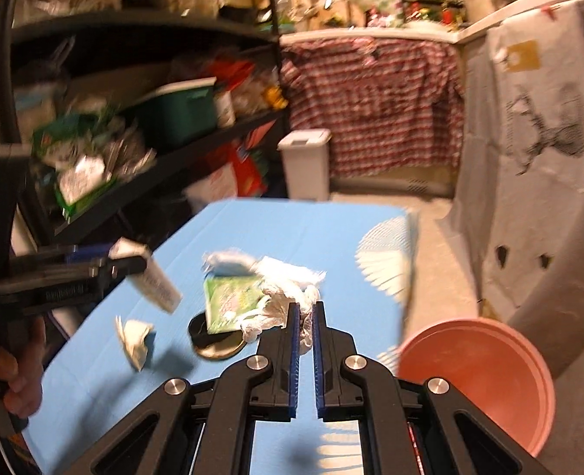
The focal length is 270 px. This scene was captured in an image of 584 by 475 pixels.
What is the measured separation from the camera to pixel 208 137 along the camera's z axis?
707 mm

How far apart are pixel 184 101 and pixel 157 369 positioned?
0.61 m

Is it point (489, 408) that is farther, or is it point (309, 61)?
point (309, 61)

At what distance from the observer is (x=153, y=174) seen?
0.50m

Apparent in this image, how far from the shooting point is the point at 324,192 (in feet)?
3.91

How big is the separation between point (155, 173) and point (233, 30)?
0.57m

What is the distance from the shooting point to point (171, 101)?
0.55 meters

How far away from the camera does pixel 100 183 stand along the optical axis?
1.343 feet

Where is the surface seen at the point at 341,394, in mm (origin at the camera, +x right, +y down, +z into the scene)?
(14, 45, 67)

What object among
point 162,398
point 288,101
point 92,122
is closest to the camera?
point 162,398

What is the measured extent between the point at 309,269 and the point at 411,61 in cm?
105.5

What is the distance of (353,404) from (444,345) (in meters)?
0.36

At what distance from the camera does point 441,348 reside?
328mm

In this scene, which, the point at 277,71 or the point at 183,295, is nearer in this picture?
the point at 183,295

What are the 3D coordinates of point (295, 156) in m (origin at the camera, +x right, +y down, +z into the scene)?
(0.011, -0.337, 1.069)

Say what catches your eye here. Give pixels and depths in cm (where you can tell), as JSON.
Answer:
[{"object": "green wrapper", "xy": [230, 303], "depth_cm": 31.7}, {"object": "pink bin", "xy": [479, 375], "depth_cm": 31.5}, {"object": "crumpled white tissue", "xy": [271, 316]}, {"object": "round lid", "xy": [219, 344], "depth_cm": 29.6}]

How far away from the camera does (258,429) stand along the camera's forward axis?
20.6cm

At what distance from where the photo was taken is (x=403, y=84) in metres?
0.95
